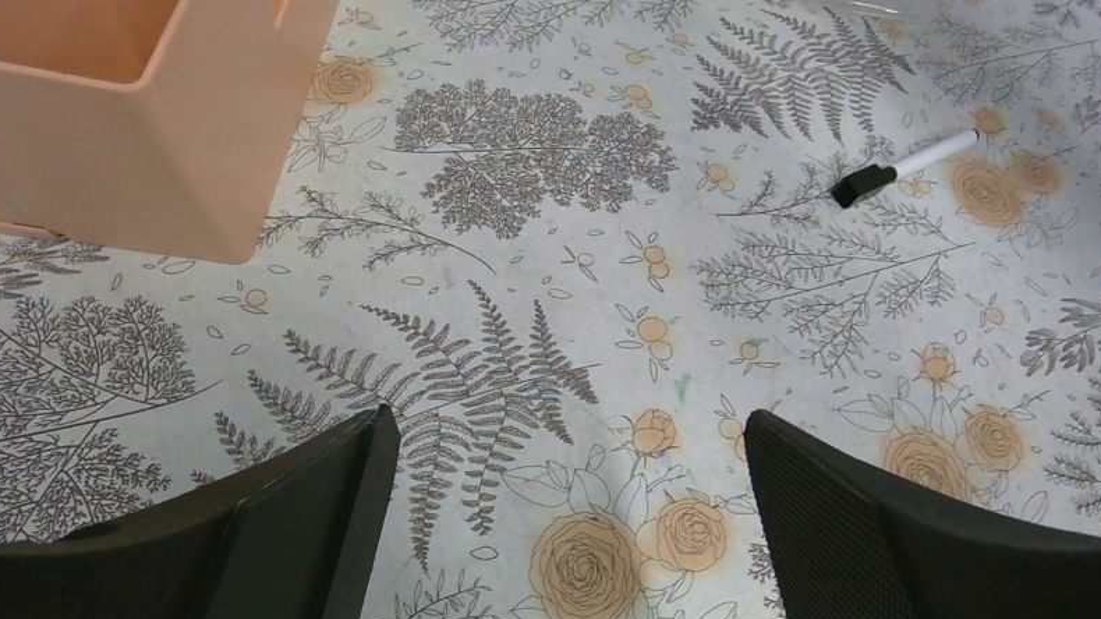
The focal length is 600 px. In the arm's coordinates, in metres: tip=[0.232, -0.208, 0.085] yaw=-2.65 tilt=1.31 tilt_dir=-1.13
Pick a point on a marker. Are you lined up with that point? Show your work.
Marker: at (859, 187)
Spot straight below the gripper: (532, 480)
Gap right in the picture ≈ 0.151 m
Gap up in the picture ≈ 0.142 m
Picture right, in the arm's axes = (cos(yaw), sin(yaw)) = (cos(-2.65), sin(-2.65)) = (-0.882, -0.472)
Picture up, in the arm's axes = (-sin(yaw), cos(yaw)) = (0.472, -0.882)
Move = gap right · picture right + gap up · picture up = 0.151 · (-0.882, -0.472) + 0.142 · (0.472, -0.882) = (-0.066, -0.197) m
Target = tip + move = (0.232, -0.208) + (-0.066, -0.197) = (0.166, -0.405) m
Distance to move = √((-0.066)² + (-0.197)²) = 0.208 m
Lined up (within 0.02 m)? 0.208 ≥ 0.02, so no
